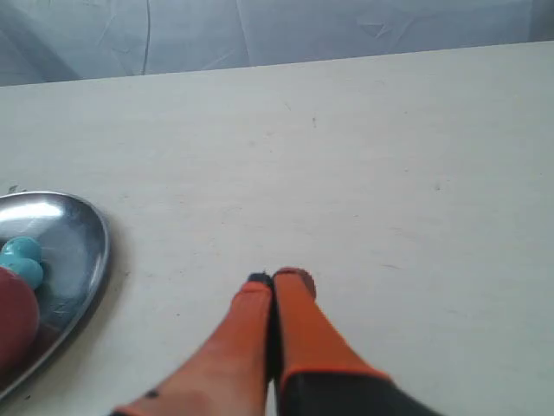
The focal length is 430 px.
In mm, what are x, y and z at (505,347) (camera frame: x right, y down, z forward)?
(143, 98, 268)

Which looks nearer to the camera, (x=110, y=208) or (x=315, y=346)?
(x=315, y=346)

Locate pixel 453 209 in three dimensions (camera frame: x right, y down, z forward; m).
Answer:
(0.152, 0.017, 0.367)

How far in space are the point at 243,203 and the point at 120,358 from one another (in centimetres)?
17.5

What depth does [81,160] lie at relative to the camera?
20.90 inches

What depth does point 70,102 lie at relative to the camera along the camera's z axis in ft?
2.243

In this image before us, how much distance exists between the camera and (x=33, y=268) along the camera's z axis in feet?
1.172

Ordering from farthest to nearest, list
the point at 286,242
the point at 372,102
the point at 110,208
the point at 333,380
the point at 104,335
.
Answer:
the point at 372,102 > the point at 110,208 > the point at 286,242 > the point at 104,335 > the point at 333,380

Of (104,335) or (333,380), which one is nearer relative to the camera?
(333,380)

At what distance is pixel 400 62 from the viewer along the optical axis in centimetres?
60.9

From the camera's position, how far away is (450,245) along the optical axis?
0.336 meters

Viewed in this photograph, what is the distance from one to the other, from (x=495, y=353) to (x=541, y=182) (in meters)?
0.181

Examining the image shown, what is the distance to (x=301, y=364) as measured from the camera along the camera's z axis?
0.241ft

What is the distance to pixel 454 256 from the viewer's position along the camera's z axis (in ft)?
1.074

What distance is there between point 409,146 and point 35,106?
0.588m

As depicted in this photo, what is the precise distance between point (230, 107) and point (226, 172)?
155mm

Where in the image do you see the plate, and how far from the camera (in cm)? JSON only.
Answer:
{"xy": [85, 235], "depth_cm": 40.3}

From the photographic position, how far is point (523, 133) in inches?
17.16
